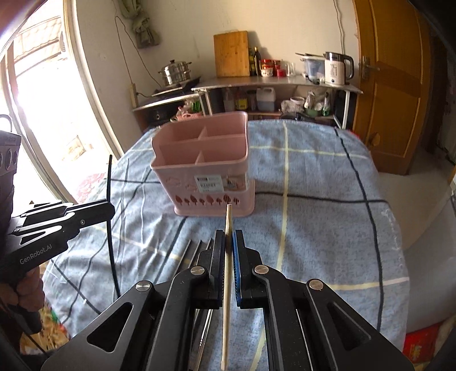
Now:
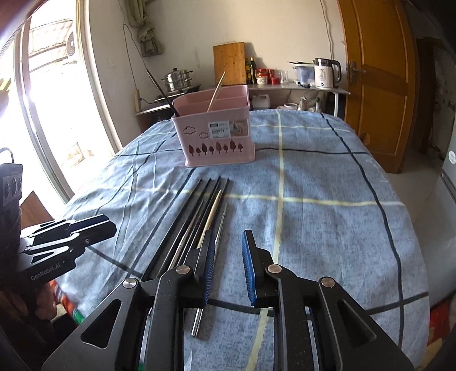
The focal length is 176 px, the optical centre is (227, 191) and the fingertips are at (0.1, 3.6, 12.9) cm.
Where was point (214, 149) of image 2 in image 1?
[205, 201]
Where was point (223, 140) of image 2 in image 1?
[215, 194]
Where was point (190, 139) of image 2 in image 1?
[176, 190]
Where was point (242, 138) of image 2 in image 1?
[238, 193]
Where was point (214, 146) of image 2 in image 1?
[205, 198]
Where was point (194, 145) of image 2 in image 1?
[181, 195]
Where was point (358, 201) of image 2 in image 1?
[361, 281]
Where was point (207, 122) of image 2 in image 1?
[194, 176]
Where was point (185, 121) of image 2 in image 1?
[167, 172]
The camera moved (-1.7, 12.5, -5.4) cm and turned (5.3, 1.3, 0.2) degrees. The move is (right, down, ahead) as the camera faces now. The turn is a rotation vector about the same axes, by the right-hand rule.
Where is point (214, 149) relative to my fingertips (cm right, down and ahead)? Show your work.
Match in image 1: (205, 201)
Lens distortion: small
Without the rotation = (205, 201) rotated by (-5.3, -1.3, -0.2) degrees = (201, 218)
Shift in y = 218 − 149 = 69 px
Pixels from centre = 218 − 191 = 27 px
Depth = (focal length × move down − pixels from centre × move ahead) / shift = (176 × 12.5 − 27 × (-5.4)) / 69 = (2200 − (-145.8)) / 69 = 2345.8 / 69 = 34.0 cm
Right of the camera ≈ -2.5 cm
Down from the camera ≈ -8.3 cm
Offset = (right, down, depth) − fingertips = (-2.5, -8.3, 34.0) − (0.1, 3.6, 12.9) = (-2.6, -11.9, 21.1) cm
Is that point where the fingertips would close? no
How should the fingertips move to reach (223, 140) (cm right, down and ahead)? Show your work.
Match in image 1: (215, 194)
Lens distortion: small
Without the rotation = (215, 194) rotated by (-5.3, -1.3, -0.2) degrees = (211, 210)
Shift in y = 210 − 140 = 70 px
Pixels from centre = 210 − 191 = 19 px
Depth = (focal length × move down − pixels from centre × move ahead) / shift = (176 × 12.5 − 19 × (-5.4)) / 70 = (2200 − (-102.6)) / 70 = 2302.6 / 70 = 32.9 cm
Right of the camera ≈ -0.7 cm
Down from the camera ≈ -9.9 cm
Offset = (right, down, depth) − fingertips = (-0.7, -9.9, 32.9) − (0.1, 3.6, 12.9) = (-0.8, -13.5, 20.0) cm
Is that point where the fingertips would close? no
